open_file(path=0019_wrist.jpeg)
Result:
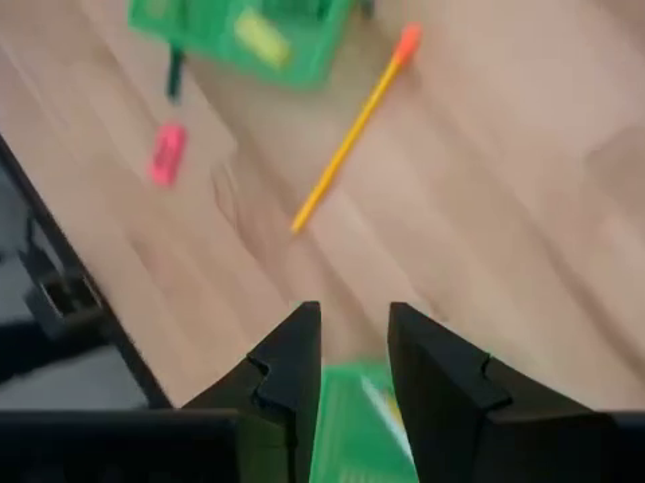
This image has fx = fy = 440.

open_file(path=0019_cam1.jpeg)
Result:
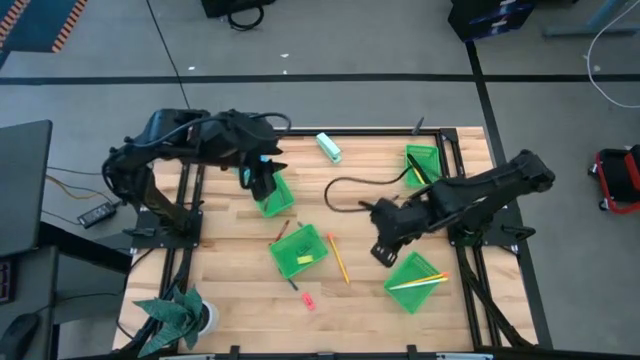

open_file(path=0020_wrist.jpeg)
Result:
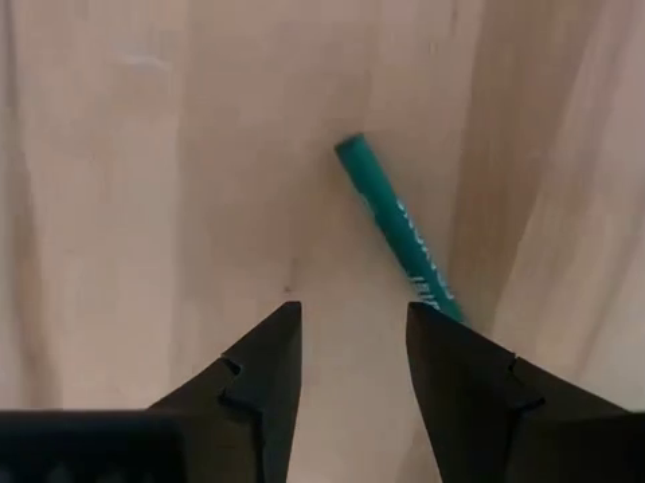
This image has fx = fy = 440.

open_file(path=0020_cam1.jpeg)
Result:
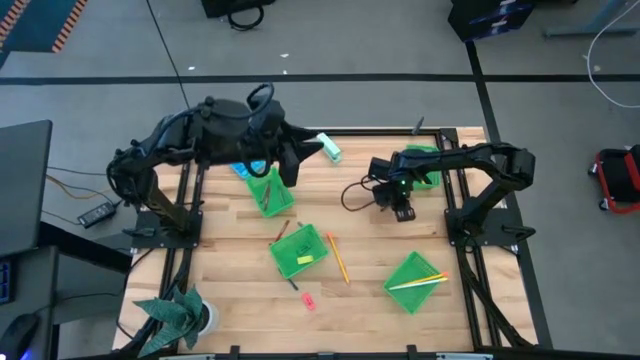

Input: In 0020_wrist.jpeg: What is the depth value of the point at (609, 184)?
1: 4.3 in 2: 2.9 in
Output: 1
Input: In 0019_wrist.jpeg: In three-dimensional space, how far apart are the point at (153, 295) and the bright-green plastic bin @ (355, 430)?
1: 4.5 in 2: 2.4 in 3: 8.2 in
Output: 3
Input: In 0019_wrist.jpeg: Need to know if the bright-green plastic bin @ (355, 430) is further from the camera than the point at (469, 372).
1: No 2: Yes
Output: 2
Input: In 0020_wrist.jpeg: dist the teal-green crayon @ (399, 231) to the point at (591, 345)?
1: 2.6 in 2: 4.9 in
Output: 1
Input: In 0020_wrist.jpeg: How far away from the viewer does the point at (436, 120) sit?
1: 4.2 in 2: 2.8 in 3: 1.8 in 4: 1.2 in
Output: 1
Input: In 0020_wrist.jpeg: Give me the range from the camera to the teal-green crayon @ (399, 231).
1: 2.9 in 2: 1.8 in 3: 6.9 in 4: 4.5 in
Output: 4
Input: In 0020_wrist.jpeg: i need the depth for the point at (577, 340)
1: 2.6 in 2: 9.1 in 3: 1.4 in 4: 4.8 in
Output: 4
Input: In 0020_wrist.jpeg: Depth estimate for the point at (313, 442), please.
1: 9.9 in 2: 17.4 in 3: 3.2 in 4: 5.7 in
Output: 4
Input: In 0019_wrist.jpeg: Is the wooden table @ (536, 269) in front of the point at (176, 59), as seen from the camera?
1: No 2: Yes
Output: 2
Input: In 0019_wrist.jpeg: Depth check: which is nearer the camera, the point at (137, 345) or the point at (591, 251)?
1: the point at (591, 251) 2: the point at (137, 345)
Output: 1
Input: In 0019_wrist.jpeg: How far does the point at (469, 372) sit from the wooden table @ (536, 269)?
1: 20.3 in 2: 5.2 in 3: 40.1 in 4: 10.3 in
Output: 4
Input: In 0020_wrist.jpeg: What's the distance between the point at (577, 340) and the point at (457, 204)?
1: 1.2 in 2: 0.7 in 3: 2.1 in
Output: 3
